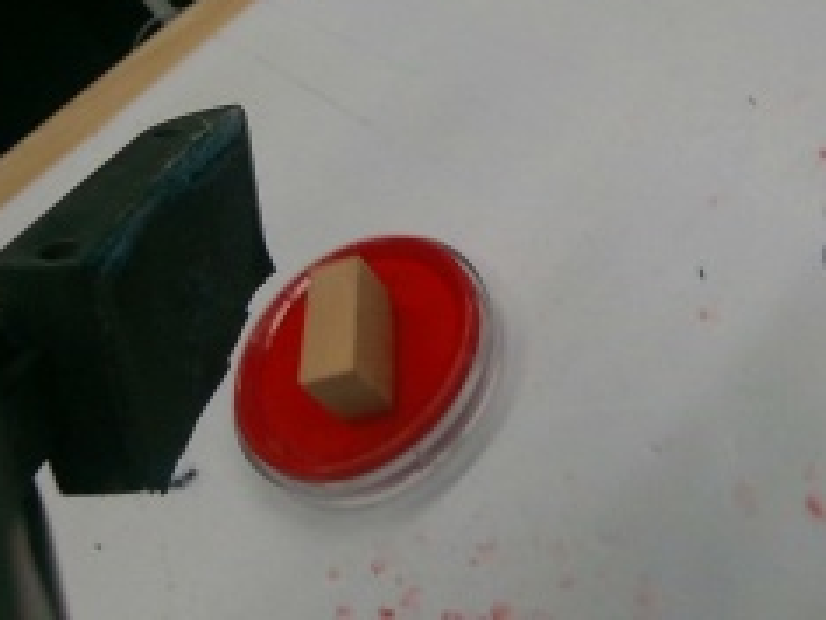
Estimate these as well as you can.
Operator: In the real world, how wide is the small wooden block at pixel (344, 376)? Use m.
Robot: The small wooden block at pixel (344, 376): about 0.023 m.
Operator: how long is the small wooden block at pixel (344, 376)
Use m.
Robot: 0.040 m, roughly.
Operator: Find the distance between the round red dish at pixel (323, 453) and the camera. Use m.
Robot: It's roughly 0.196 m from the lens.
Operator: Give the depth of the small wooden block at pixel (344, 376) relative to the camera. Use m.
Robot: Somewhere near 0.181 m.
